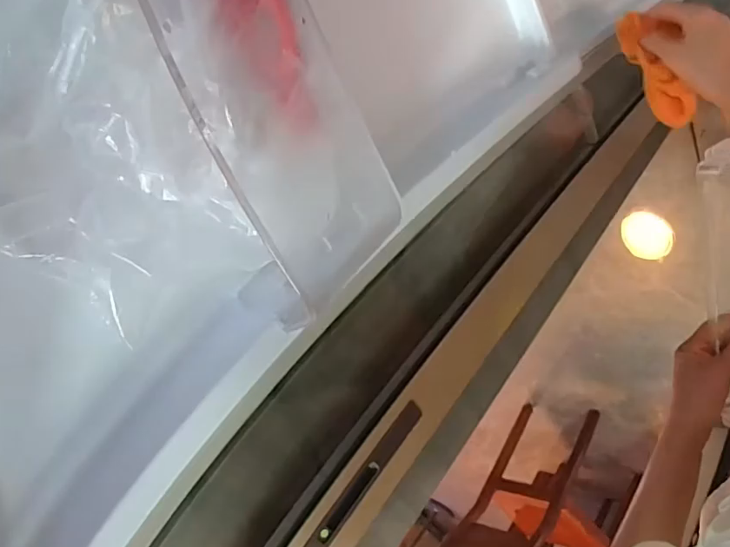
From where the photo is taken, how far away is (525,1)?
40.0 cm

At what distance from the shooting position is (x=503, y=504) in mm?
2434

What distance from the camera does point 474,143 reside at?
0.330m

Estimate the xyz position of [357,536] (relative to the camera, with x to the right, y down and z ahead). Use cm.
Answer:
(-2.1, 22.7, 43.1)

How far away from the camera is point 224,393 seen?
23.0 centimetres

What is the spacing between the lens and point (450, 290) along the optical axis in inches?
21.18

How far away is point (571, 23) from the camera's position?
0.441 metres

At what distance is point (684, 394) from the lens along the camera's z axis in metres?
0.409

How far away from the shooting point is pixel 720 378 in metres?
0.395

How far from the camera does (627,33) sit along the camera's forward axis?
16.14 inches
